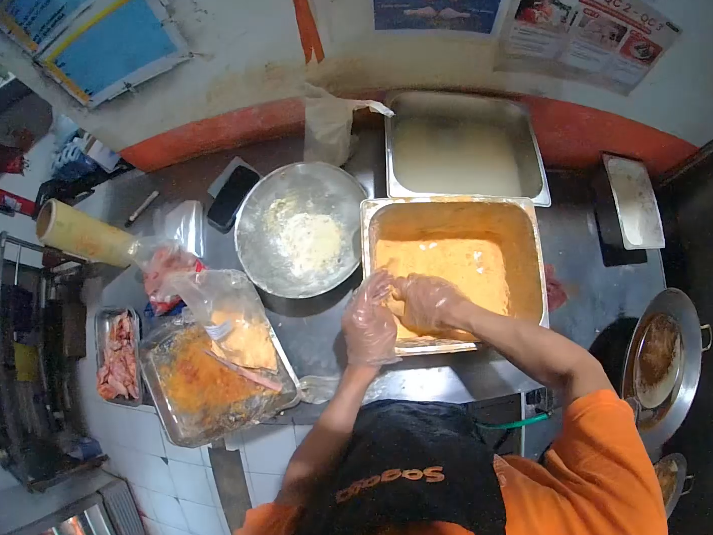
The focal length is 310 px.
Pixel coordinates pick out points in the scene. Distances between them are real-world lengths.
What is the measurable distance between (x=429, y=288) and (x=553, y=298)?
634 millimetres

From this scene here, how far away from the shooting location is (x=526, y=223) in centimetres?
50.9

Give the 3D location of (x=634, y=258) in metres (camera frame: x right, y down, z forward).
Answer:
(0.987, -0.048, 0.761)

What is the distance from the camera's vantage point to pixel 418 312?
0.516 m

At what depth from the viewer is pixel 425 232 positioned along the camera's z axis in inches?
26.25

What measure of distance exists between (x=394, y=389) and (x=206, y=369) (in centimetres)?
43.4

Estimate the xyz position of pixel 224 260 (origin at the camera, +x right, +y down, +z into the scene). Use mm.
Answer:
(-317, -19, 691)

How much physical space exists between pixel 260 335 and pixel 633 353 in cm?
95.5

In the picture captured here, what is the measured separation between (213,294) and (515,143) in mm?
714

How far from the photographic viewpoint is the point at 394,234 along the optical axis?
68.6 cm

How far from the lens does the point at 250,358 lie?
59.2 cm

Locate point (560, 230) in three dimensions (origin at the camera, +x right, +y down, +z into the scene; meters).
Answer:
(0.697, -0.137, 0.885)

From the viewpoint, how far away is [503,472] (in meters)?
0.234

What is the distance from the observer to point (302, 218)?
2.220 feet

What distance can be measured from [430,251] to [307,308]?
292 millimetres

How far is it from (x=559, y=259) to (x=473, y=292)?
0.505 metres

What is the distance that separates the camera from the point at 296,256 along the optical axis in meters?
0.660

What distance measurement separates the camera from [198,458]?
1.325 meters
